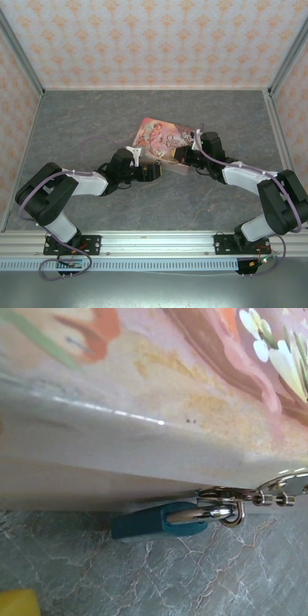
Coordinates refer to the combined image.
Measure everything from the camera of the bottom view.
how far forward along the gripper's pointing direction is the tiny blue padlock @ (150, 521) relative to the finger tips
That'd be 2.0 cm.

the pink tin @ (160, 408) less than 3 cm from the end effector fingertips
No

